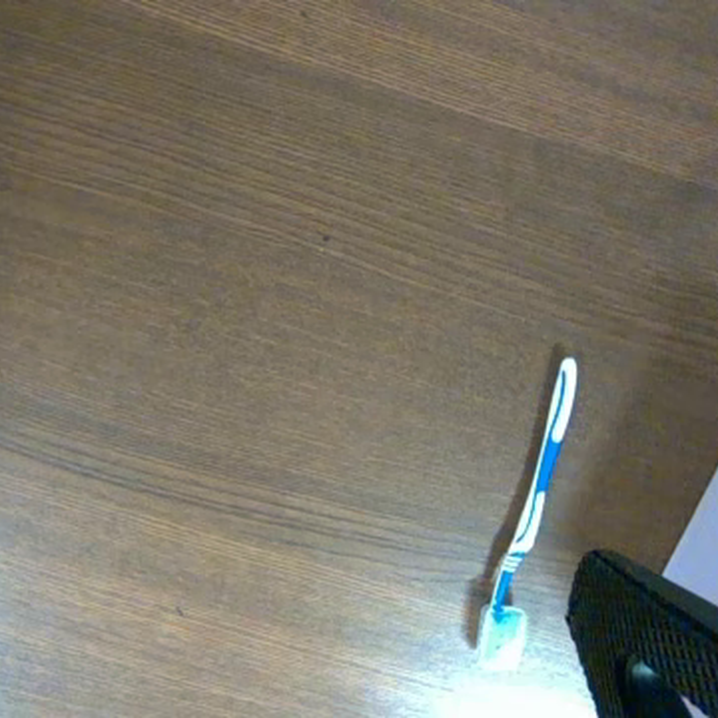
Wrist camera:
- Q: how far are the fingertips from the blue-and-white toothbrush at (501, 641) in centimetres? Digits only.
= 35.5
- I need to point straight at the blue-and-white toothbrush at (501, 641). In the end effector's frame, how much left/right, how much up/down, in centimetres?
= right by 14.0, down by 25.3
